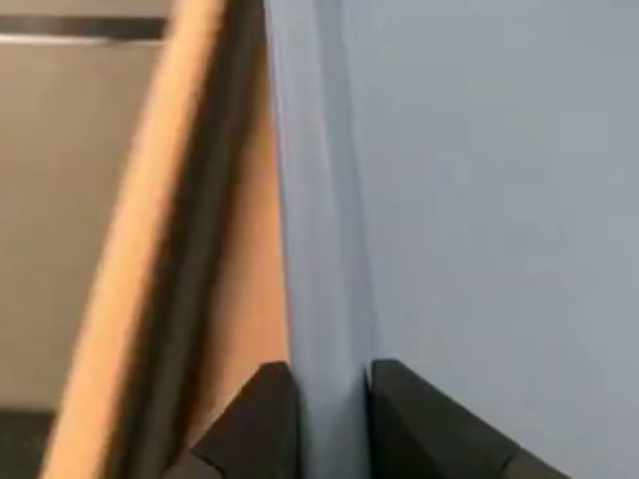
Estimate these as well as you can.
Query: What's the camera depth reading for the spot at (242, 5)? Answer in centimeters. Reply in plain English.
Result: The estimated depth of the spot at (242, 5) from the camera is 27.8 centimeters.
Query: Where along the depth axis is the spot at (468, 1), counting from the camera? Answer in centimeters. Reply in plain English.
Result: Along the camera's viewing axis, the spot at (468, 1) is 16.3 centimeters out.
Query: Less than 34 centimeters from the camera: is that where the spot at (528, 95) is? (yes/no)
Result: yes
Query: Is the spot at (391, 157) set back farther from the camera than the spot at (51, 78)? (yes/no)
Result: no
